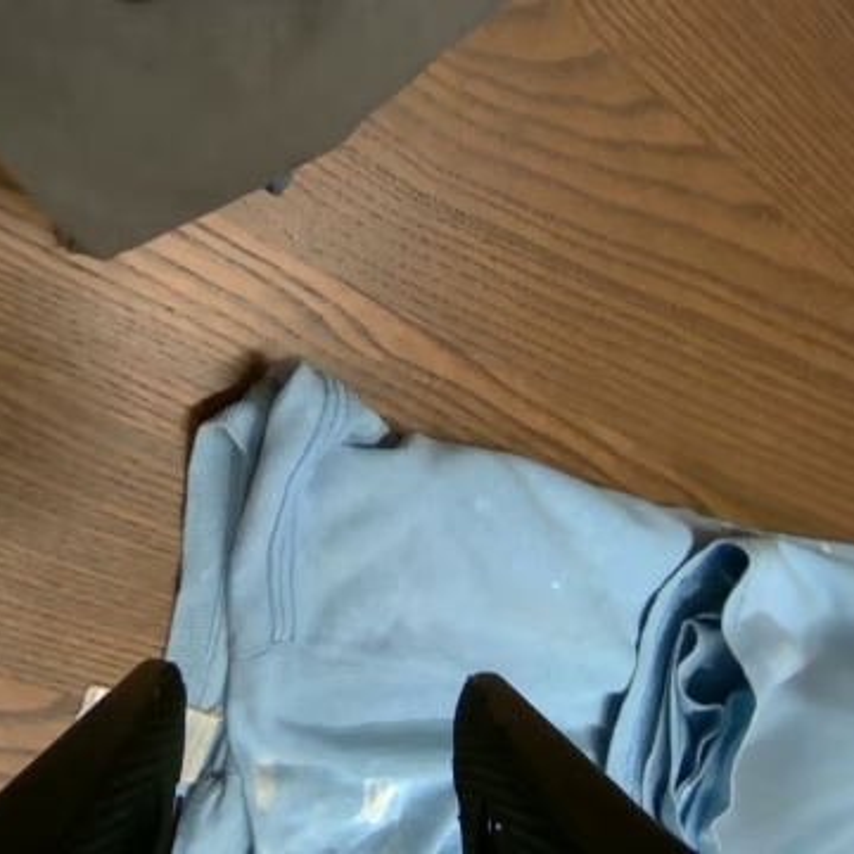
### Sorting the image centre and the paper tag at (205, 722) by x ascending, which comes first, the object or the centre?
the object

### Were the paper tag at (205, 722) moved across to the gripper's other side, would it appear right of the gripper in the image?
yes

